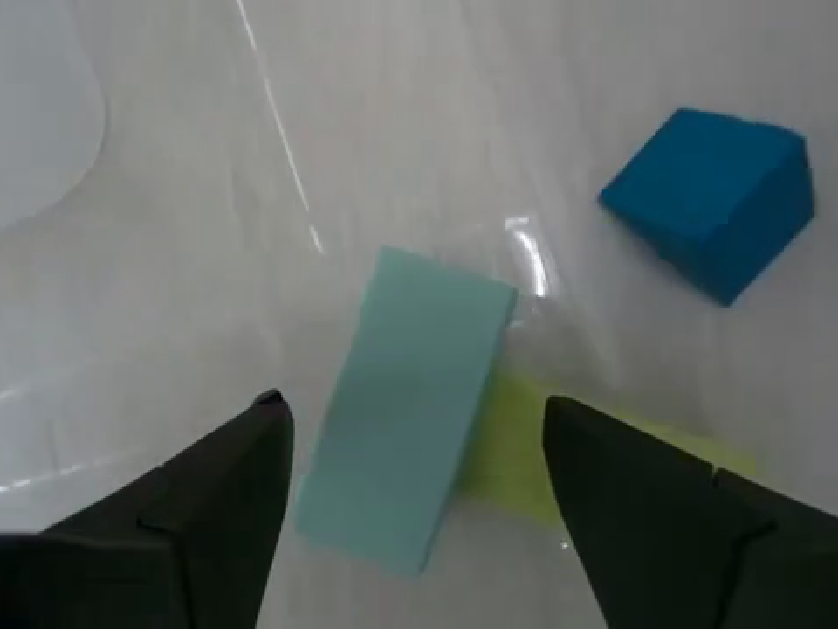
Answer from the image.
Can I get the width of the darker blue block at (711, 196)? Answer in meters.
~0.037 meters
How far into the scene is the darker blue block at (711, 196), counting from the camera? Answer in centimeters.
~11.8 centimeters
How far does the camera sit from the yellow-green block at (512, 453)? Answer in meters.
~0.125 meters
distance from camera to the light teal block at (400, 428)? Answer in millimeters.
~106 millimeters
